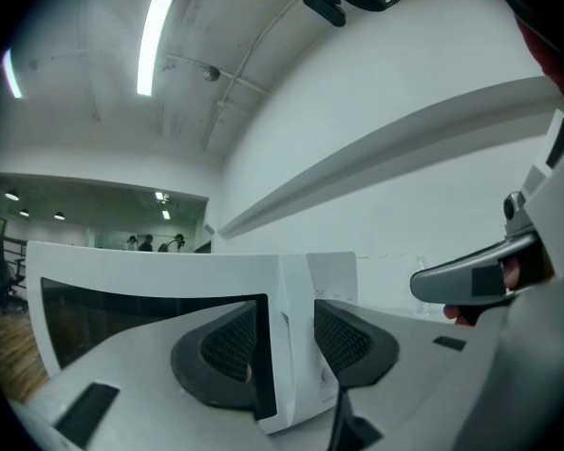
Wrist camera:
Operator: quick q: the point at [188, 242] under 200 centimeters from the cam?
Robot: No
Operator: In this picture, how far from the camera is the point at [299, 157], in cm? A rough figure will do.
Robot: About 85 centimeters
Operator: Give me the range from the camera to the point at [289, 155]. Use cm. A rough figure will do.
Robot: About 94 centimeters
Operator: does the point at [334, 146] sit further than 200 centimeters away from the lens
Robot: No
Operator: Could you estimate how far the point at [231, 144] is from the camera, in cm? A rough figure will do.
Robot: About 241 centimeters
